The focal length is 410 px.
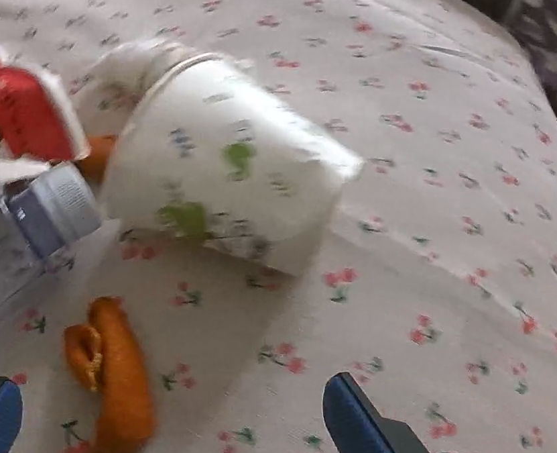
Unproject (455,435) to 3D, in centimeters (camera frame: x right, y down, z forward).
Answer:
(8.2, 8.5, 15.2)

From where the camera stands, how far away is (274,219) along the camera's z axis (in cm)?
14.0

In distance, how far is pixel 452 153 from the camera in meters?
0.227

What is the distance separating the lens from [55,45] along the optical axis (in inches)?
9.11

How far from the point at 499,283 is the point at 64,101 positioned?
21.6cm

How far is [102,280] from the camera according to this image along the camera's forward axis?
6.35 inches

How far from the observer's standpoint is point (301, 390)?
0.502 ft

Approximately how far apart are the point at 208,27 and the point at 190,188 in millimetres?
165

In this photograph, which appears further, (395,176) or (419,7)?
(419,7)

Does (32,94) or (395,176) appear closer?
(32,94)

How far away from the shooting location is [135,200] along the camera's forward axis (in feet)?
0.477

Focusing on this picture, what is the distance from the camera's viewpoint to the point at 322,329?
0.167m

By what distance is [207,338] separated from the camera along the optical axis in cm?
15.7

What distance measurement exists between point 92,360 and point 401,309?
0.425ft

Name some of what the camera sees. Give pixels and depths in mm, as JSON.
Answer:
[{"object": "white cup", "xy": [228, 176], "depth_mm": 140}, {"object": "orange peel", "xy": [114, 391], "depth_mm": 122}]

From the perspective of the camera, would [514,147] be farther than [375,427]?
Yes

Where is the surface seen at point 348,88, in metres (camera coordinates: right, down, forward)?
(0.046, -0.082, 0.240)

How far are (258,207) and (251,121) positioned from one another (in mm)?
32
